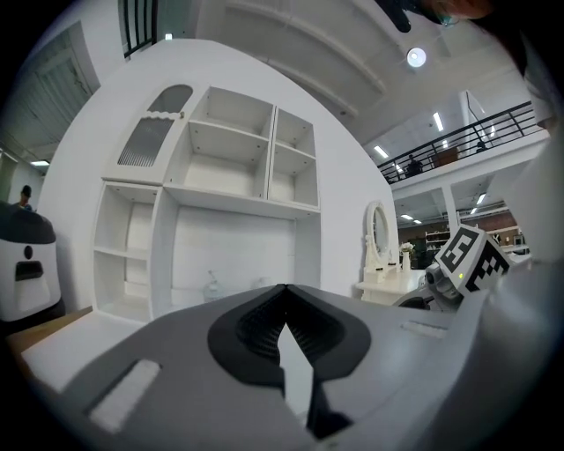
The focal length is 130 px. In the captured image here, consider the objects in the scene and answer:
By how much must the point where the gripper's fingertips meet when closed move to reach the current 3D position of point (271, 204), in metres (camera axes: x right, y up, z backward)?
(-0.056, 0.129, -0.442)

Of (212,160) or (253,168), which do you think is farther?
(253,168)

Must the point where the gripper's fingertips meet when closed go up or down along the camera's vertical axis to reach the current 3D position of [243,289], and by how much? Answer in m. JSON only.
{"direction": "down", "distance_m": 0.307}

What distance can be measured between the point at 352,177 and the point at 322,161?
444mm

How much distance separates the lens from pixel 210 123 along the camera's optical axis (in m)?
0.459

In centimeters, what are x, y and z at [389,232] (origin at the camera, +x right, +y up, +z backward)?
(127.4, -11.4, -135.3)

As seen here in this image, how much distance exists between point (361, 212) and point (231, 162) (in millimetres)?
1240

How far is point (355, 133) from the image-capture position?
4.205 meters

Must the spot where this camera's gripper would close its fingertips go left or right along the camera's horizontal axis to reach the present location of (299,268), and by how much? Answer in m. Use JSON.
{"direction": "right", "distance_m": 0.086}

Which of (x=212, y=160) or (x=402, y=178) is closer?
(x=212, y=160)

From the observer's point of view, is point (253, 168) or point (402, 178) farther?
point (402, 178)

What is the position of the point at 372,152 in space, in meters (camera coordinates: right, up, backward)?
(3.673, 2.893, -4.509)

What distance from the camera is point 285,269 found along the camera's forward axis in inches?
30.77

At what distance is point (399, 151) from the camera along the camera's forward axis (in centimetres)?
402.3

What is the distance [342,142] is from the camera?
4.282ft

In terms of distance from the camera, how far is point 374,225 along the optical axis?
139.7 cm

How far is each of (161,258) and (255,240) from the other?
18.02 inches

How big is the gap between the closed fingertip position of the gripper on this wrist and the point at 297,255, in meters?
0.705

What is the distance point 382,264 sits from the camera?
1176mm

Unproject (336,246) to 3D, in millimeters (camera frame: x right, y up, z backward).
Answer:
(411, -183, -983)

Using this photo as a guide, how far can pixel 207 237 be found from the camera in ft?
2.040

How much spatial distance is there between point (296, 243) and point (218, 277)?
488mm

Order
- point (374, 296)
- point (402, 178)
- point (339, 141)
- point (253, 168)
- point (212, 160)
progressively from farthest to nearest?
point (402, 178)
point (339, 141)
point (374, 296)
point (253, 168)
point (212, 160)

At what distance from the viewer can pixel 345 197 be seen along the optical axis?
1125mm

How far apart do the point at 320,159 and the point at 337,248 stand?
751 mm

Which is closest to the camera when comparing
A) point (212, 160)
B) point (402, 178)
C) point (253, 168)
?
point (212, 160)

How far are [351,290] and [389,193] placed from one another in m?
1.728
